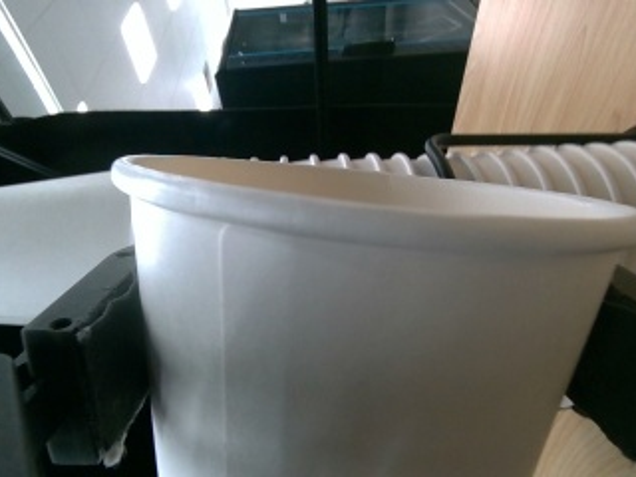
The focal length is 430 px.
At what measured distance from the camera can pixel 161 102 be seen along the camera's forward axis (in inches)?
147.71

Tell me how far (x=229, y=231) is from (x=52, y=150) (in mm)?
1593

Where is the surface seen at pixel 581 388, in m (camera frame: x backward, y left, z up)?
(-0.078, -0.047, -0.027)

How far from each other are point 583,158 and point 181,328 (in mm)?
200

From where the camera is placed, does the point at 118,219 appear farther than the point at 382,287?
Yes

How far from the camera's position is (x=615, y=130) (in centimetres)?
25.8

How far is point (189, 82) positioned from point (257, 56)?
3.00m

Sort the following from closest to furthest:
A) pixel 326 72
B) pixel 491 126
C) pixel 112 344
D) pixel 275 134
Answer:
pixel 112 344 → pixel 491 126 → pixel 326 72 → pixel 275 134

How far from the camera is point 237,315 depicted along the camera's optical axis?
54 mm

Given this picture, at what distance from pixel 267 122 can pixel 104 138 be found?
1.743 feet

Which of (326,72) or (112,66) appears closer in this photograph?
(326,72)

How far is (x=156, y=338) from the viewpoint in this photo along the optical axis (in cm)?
6.7

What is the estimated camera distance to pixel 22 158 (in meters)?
1.34

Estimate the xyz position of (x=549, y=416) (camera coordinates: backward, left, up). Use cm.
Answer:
(-6.5, -3.5, -2.7)

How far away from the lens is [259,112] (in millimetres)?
1427

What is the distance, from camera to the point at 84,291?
71 millimetres

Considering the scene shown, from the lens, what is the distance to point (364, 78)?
1.47 meters

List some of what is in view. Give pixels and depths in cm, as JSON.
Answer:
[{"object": "cup", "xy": [370, 328], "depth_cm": 5.0}]
